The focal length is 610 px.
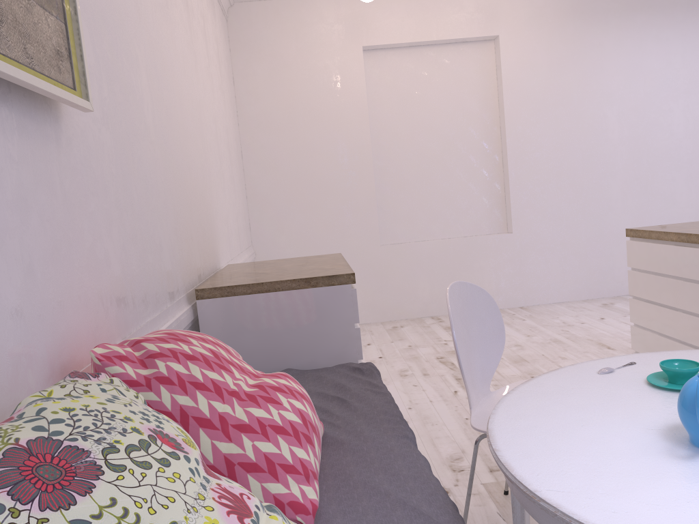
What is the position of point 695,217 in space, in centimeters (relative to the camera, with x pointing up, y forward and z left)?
(42, 570, -325)

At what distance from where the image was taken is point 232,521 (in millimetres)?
743

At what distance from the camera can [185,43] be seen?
3070 millimetres

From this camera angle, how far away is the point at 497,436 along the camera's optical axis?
4.09 feet

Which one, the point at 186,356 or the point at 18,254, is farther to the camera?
the point at 186,356

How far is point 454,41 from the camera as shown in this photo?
18.0 feet

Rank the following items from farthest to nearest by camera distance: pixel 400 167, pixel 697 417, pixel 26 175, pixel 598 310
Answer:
1. pixel 400 167
2. pixel 598 310
3. pixel 26 175
4. pixel 697 417

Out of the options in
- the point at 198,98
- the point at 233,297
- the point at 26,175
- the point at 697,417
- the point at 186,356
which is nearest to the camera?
the point at 697,417

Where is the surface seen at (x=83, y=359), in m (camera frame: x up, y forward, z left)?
(-0.22, 1.35, 0.59)

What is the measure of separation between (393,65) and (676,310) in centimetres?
348

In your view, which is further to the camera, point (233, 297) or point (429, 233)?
point (429, 233)

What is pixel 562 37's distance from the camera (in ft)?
17.9

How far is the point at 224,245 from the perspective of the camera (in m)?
3.74

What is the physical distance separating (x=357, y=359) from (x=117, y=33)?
1495 mm

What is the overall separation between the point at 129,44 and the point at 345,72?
354 cm

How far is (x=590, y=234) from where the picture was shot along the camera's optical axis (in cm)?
564

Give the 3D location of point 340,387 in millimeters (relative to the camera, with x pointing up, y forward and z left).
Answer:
(-443, 2130, 30)

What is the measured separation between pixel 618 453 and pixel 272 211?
14.9 ft

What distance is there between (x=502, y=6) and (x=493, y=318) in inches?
165

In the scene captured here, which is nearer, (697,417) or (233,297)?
(697,417)

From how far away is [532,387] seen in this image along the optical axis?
152cm

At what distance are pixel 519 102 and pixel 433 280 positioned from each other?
1.79 meters

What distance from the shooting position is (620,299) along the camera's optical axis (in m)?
5.55
